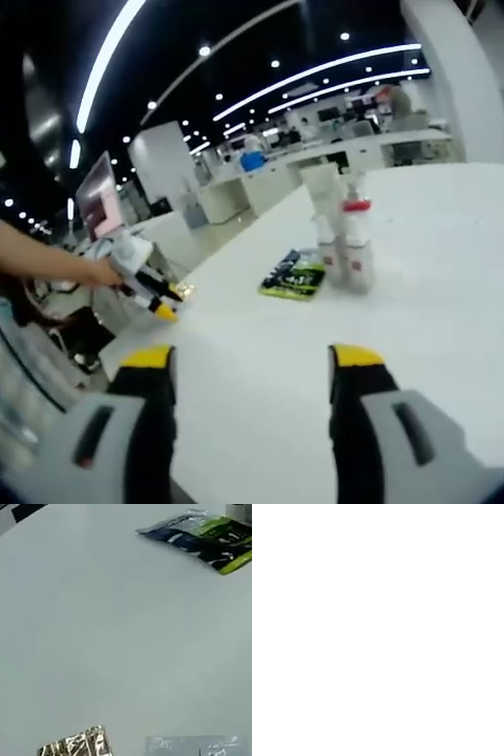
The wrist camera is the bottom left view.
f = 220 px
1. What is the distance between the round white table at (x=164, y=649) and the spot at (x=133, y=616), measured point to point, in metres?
Looks like 0.046 m.
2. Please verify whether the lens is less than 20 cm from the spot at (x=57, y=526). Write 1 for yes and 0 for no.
0
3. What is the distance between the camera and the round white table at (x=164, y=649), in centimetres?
The round white table at (x=164, y=649) sits about 15.9 cm away.
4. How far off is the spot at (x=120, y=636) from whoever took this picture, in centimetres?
About 18.0 cm from the camera.
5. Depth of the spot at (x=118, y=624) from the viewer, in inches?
7.4 in or so.
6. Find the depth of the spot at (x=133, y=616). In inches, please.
Looks like 7.5 in.
